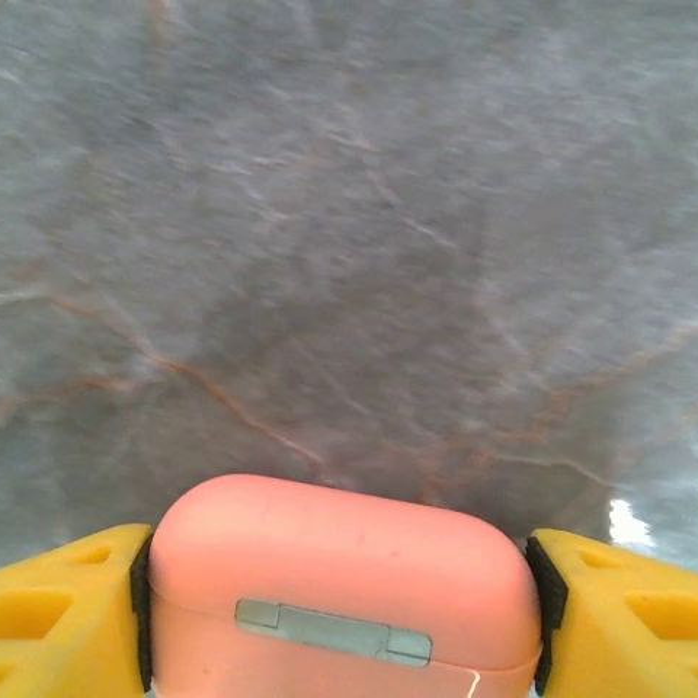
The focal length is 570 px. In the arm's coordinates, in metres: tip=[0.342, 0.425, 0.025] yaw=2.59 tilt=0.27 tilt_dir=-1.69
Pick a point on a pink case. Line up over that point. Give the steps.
Pink case: pixel (342, 553)
Where the gripper would land: (349, 558)
Error right in the picture: about 0.001 m
Error up in the picture: about 0.010 m
Picture right, in the arm's axes = (cos(yaw), sin(yaw)) = (cos(2.59), sin(2.59)) = (-0.852, 0.524)
Picture up, in the arm's axes = (-sin(yaw), cos(yaw)) = (-0.524, -0.852)
Move = error right * picture right + error up * picture up = 0.001 * (-0.852, 0.524) + 0.010 * (-0.524, -0.852) = (-0.006, -0.008) m
Target = tip + move = (0.342, 0.425) + (-0.006, -0.008) = (0.336, 0.417) m
Distance to move = sqrt((-0.006)^2 + (-0.008)^2) = 0.010 m
Lined up already (within 0.02 m)? 0.010 < 0.02, so yes
